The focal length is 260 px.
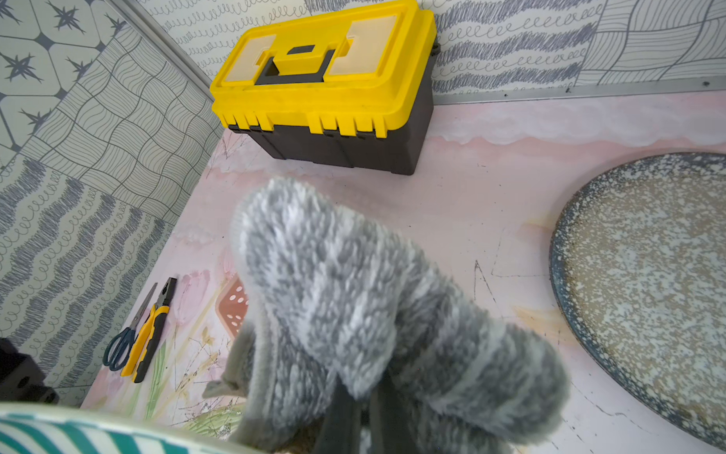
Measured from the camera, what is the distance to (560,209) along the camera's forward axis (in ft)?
1.143

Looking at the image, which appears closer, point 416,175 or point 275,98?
point 275,98

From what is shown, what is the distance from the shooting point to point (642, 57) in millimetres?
361

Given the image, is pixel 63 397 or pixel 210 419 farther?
pixel 63 397

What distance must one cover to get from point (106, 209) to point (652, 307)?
889mm

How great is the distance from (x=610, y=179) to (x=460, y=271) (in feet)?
0.686

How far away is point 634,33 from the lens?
34.1 cm

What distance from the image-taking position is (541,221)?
351mm

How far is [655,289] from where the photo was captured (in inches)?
11.04

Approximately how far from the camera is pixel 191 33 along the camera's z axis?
55.8 cm

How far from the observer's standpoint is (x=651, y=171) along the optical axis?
1.033 feet

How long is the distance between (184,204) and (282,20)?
490 mm

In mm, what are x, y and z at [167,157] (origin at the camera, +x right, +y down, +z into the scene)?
(-479, -161, 638)

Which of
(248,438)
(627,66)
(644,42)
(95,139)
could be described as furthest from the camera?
(95,139)

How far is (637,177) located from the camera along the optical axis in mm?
319

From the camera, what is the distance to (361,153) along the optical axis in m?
0.426

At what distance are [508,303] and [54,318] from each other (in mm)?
791

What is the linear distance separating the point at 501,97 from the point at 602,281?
12.41 inches

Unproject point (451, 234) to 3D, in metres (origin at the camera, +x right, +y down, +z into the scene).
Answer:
(0.130, 0.010, 0.387)

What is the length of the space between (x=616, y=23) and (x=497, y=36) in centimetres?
13.9

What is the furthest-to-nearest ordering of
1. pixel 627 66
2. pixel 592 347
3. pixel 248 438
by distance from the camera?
pixel 627 66 → pixel 592 347 → pixel 248 438

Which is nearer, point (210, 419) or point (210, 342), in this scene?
point (210, 419)

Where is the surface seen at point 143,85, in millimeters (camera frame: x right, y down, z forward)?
(-490, -294, 576)
